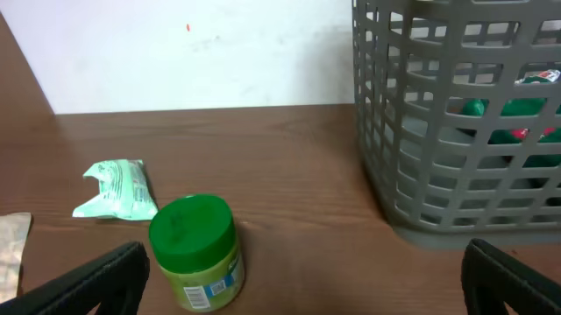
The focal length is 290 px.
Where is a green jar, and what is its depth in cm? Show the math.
Pixel: (191, 233)
Edges: (160, 266), (238, 241)
Size in the image = √((238 − 160)² + (266 − 241)²) = 82 px
Physical size ≈ 6.1 cm
Distance from the camera = focal length × physical size ÷ size in the image = 290 × 6.1 ÷ 82 = 21.6 cm
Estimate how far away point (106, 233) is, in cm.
33.8
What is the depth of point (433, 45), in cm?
17.3
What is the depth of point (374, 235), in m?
0.315
